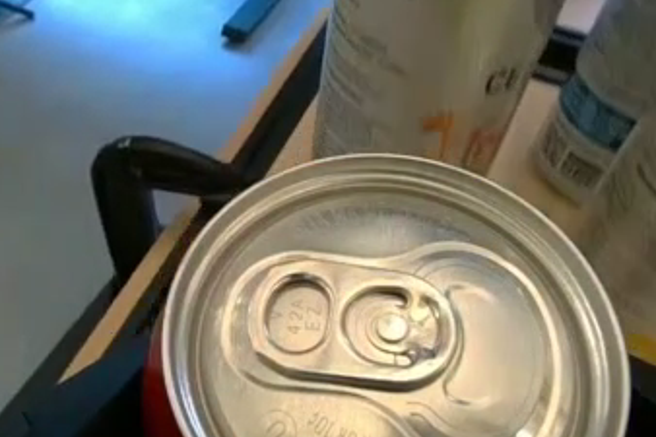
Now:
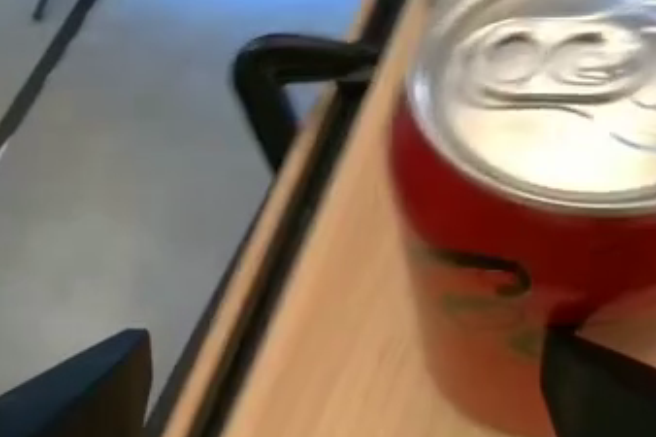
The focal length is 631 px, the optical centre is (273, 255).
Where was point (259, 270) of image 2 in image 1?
hidden
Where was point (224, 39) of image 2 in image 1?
[94, 124]
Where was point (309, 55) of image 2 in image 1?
[179, 165]
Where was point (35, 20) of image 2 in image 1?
out of view
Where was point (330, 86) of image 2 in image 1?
[195, 202]
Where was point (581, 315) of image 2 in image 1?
moved
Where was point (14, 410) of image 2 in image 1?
on the gripper
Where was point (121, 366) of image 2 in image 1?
on the gripper
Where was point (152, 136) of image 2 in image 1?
out of view
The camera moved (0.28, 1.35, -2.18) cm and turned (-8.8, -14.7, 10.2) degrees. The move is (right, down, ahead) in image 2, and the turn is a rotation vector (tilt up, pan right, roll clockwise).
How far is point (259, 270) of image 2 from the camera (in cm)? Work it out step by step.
In image 1: hidden, so can't triangulate
Depth ~ 25.7 cm
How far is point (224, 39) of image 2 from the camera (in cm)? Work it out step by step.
In image 1: (94, 124)
Lens distortion: small
Without the rotation = (94, 124) rotated by (8.8, 14.7, -10.2) degrees = (228, 47)
Parallax in y = 47 - 39 = 8 px, too small to triangulate
Depth ~ 160.5 cm
